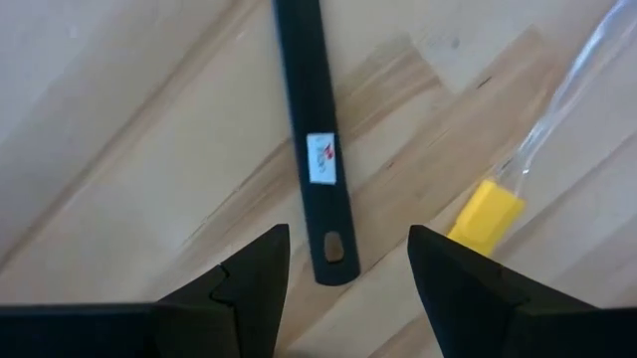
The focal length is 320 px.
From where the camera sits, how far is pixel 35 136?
0.14 m

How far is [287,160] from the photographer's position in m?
0.16

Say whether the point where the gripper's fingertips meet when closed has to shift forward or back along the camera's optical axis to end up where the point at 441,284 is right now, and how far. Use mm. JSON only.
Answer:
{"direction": "back", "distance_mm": 26}

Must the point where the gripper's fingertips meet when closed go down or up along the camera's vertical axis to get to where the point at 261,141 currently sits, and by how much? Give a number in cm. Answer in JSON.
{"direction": "up", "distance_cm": 3.8}

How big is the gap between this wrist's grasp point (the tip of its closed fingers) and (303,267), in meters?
0.07

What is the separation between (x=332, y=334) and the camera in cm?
19.1

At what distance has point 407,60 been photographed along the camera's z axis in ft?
0.48

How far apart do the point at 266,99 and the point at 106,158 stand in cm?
7.8

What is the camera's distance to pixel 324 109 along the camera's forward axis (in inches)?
5.75

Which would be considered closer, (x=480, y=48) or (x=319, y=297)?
(x=480, y=48)

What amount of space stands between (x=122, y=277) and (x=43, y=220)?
0.04 meters

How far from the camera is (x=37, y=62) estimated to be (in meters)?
0.13

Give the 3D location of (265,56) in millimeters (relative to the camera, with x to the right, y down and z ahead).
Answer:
(-25, -55, 141)

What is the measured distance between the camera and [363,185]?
16.4 cm

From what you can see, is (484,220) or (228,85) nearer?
(228,85)

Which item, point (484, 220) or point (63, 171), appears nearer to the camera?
point (63, 171)

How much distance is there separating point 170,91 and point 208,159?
0.03 metres

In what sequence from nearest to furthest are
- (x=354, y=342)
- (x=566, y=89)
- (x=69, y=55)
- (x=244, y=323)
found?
(x=244, y=323)
(x=69, y=55)
(x=566, y=89)
(x=354, y=342)

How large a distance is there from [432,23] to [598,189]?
136 millimetres

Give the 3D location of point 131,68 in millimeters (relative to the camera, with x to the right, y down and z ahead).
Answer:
(-81, -49, 136)

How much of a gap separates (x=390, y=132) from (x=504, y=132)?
0.197ft

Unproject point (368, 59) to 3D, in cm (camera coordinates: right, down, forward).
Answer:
(2.1, -5.6, 14.6)

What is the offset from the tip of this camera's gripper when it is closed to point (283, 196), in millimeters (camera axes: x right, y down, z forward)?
(-29, -12, 52)

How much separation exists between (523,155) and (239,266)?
0.16 metres

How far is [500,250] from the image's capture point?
185 millimetres

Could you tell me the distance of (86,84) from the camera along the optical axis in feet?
0.45

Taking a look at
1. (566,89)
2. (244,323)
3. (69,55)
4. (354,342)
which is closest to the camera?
(244,323)
